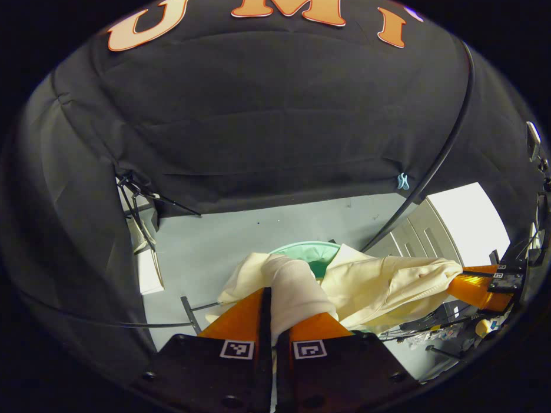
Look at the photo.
Operator: What's the distance from my viewpoint to the surface at [314, 345]? Give it in cm.
Robot: 6.5 centimeters
Operator: What's the camera's distance to the surface at [245, 349]? Give it in cm.
Robot: 6.3 centimeters
Operator: How far does the surface at [208, 226] sit from the surface at [314, 345]? Give it in cm.
Robot: 104.6 centimeters
Operator: From where the camera sits, does the surface at [242, 97] lie nearer than the surface at [283, 291]?
Robot: No
Operator: Give me the difference in range between the surface at [208, 226] and the surface at [219, 272], the first being farther. Give it in cm.
Robot: 15.9 centimeters
Operator: How far away from the viewer does the surface at [259, 220] sit? Give it in cm.
Robot: 107.0 centimeters
Operator: Taking depth into account, what's the distance between the surface at [242, 97] and the surface at [283, 291]? Give it in cm.
Robot: 67.2 centimeters
